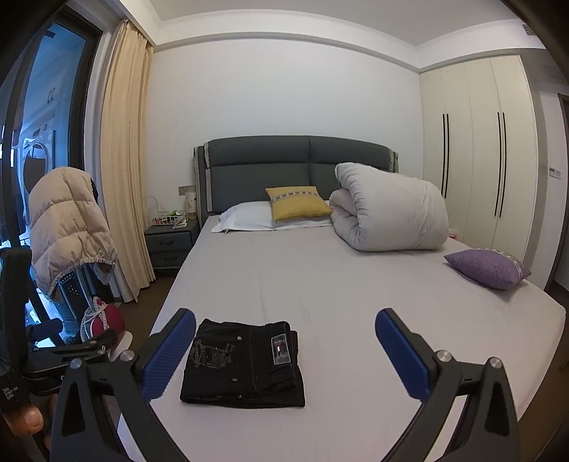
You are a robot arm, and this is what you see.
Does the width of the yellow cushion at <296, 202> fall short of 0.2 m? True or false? false
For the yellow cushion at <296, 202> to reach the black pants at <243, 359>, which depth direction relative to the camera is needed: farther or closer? closer
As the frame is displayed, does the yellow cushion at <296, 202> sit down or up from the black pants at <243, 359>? up
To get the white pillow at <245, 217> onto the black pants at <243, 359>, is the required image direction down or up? down
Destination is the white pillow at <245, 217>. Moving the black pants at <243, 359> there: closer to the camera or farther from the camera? farther
